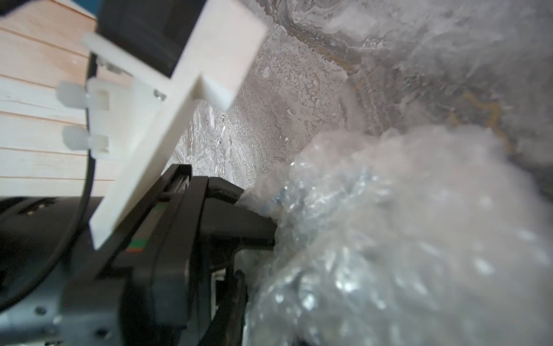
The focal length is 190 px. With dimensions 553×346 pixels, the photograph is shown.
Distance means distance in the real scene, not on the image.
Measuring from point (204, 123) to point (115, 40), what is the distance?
23.6 cm

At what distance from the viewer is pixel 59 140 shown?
0.419 metres

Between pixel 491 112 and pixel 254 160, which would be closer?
pixel 491 112

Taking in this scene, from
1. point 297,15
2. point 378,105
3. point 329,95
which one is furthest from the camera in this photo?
point 297,15

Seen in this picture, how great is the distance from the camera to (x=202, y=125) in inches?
11.45

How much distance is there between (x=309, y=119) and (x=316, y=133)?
0.041 ft

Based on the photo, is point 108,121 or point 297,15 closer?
point 108,121

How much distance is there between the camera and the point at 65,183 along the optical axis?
1.514 ft

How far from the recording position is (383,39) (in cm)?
11.0

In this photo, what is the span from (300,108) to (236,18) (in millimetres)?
102

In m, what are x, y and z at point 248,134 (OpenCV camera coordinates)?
(-0.018, -0.035, 0.203)

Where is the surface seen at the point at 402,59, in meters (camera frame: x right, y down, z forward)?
(0.073, -0.055, 0.103)

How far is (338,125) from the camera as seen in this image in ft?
0.422

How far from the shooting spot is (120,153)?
71 millimetres

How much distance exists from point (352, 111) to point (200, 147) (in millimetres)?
228

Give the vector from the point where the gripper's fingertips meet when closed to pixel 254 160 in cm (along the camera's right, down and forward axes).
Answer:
(-1.1, -6.0, 9.9)

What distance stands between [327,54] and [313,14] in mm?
37

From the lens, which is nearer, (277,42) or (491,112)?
(491,112)

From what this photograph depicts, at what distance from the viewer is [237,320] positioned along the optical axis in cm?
7.2

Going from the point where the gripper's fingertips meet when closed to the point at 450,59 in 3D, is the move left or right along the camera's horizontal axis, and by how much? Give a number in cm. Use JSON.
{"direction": "right", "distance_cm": 8.4}

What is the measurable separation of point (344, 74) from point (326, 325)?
128 millimetres

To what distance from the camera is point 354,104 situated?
121mm

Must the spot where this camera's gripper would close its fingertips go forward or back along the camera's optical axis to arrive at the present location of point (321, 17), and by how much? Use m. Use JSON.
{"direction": "forward", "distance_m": 0.047}

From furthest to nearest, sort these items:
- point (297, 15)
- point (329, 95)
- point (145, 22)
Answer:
point (297, 15) → point (329, 95) → point (145, 22)

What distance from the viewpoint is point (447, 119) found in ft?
0.291

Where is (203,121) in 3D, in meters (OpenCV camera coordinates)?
(-0.093, -0.068, 0.290)

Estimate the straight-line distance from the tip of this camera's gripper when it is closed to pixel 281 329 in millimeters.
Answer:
25
